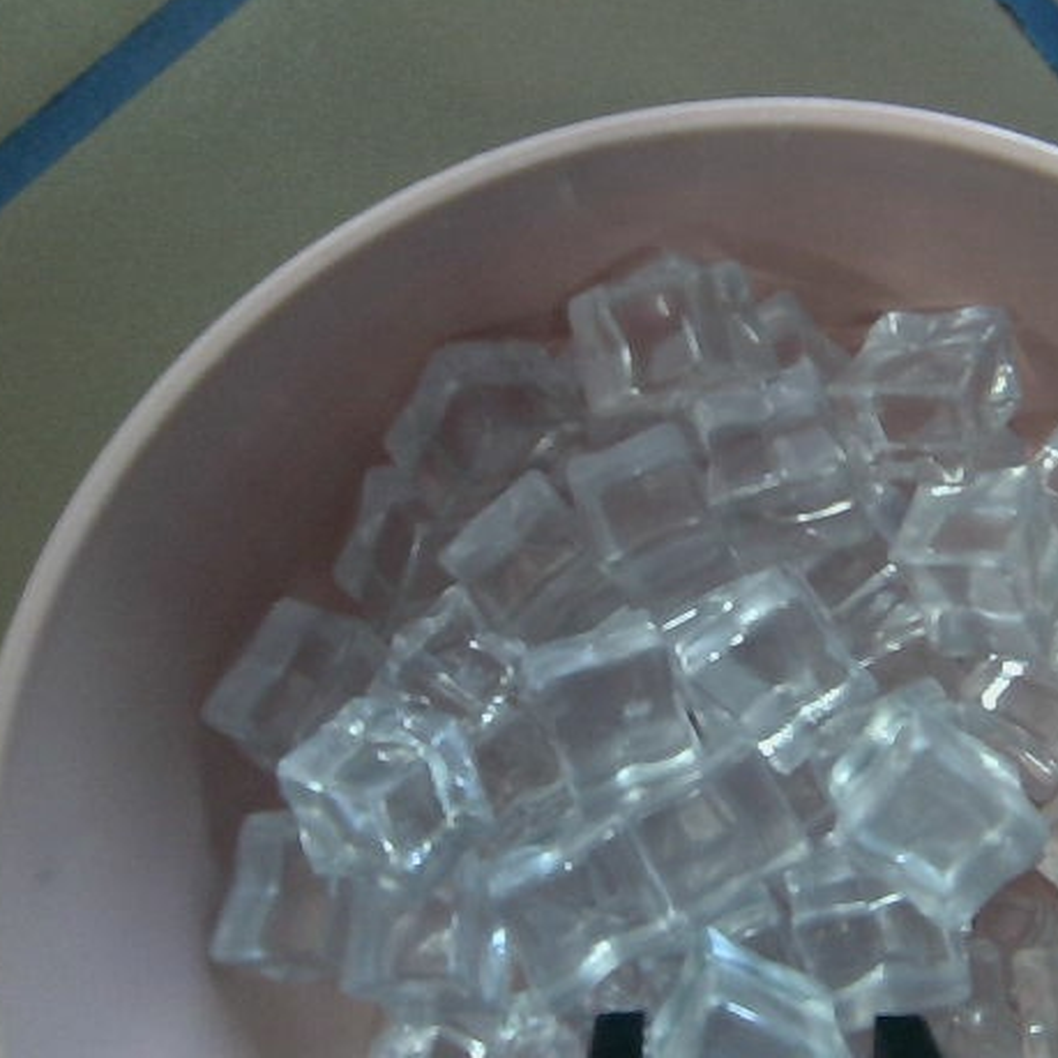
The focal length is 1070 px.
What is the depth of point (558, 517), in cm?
17.4
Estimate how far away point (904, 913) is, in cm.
17.3
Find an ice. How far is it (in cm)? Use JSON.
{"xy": [310, 660], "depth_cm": 17.6}
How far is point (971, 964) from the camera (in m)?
0.181
